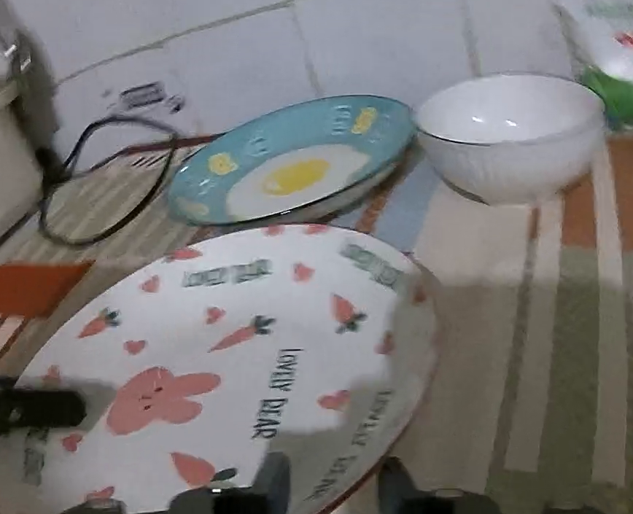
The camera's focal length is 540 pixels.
1. More than 0.1 m between the camera and the surface at (x=464, y=373)? Answer yes or no.
Yes
2. More than 0.4 m between the camera and the surface at (x=436, y=243)? Answer yes or no.
No
3. More than 0.8 m between the camera and the surface at (x=55, y=241)? Answer yes or no.
No
4. More than 0.73 m between the camera and the surface at (x=189, y=182)? Answer yes or no.
No
5. More than 0.2 m between the camera and the surface at (x=583, y=156)? Answer yes or no.
Yes
6. More than 0.1 m between the camera and the surface at (x=451, y=274)? Answer yes or no.
Yes
7. Depth estimate for the surface at (x=399, y=504), please.
Approx. 0.094 m
8. If you stretched a string from the surface at (x=464, y=373) straight to the surface at (x=399, y=504), how long would it be?
Approx. 0.147 m
